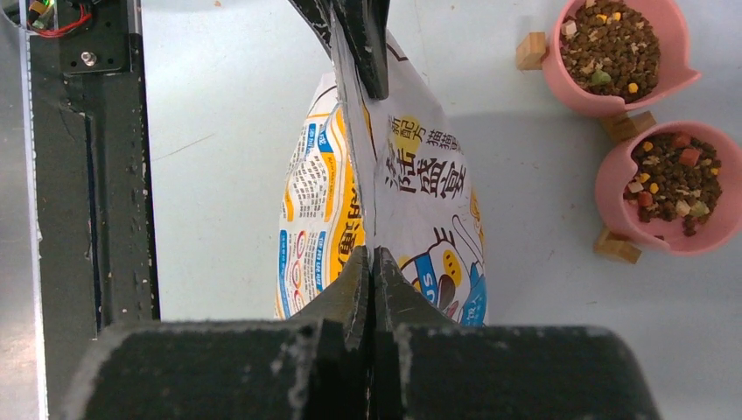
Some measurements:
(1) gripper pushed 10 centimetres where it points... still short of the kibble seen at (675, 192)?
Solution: Yes.
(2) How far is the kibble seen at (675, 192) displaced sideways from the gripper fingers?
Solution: 29.6 centimetres right.
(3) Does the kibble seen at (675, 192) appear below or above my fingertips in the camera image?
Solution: Above.
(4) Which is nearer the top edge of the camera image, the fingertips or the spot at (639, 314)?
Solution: The fingertips.
